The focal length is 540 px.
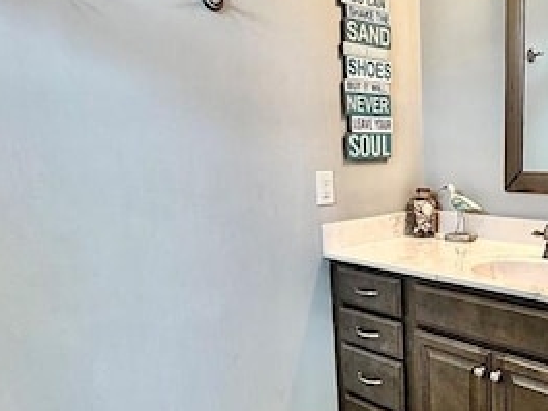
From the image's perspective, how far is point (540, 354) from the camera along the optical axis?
1319 mm

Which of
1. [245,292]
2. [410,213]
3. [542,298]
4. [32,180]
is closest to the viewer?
[542,298]

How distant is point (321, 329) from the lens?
2.07m

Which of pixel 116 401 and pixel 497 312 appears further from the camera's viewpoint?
pixel 116 401

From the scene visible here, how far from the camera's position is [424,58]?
89.7 inches

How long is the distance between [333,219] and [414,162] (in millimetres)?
508

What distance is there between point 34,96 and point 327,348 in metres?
1.23

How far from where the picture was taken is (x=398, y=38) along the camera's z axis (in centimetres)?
223

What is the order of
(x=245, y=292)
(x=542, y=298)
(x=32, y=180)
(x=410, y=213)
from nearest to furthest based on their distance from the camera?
(x=542, y=298)
(x=32, y=180)
(x=245, y=292)
(x=410, y=213)

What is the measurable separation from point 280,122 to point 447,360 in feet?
3.19

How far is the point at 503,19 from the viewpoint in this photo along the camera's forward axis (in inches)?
77.3

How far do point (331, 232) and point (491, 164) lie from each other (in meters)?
0.70

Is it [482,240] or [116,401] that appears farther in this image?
[482,240]

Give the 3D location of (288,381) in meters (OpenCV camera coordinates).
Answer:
(0.07, 0.65, 1.99)

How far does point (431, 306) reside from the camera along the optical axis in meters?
1.65

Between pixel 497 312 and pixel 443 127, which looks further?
pixel 443 127

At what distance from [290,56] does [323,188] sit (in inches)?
18.1

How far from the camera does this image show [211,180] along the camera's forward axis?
181cm

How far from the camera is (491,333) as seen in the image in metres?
1.46

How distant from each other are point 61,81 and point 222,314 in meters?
0.79

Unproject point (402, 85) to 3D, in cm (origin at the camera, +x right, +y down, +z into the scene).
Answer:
(55, -49, 225)

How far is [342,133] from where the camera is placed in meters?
2.06

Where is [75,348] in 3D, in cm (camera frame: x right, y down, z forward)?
(-50, 40, 163)
